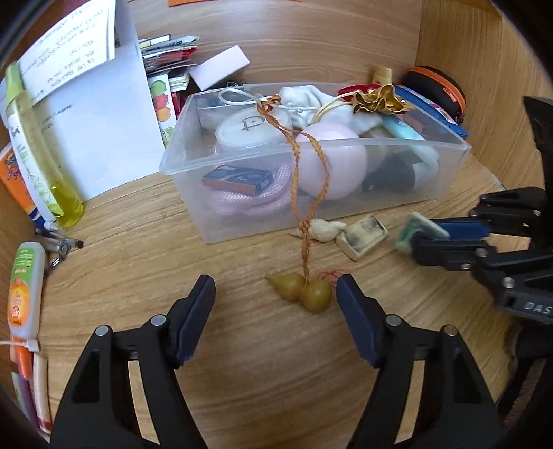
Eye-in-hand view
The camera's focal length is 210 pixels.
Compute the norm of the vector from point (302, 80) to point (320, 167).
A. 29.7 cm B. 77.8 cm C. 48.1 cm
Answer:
A. 29.7 cm
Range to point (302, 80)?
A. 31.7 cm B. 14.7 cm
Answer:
A. 31.7 cm
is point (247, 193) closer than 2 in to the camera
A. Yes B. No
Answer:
B. No
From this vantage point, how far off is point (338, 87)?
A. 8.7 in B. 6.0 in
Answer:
A. 8.7 in
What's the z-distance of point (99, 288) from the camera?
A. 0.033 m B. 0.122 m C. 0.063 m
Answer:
B. 0.122 m
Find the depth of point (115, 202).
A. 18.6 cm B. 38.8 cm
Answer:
A. 18.6 cm
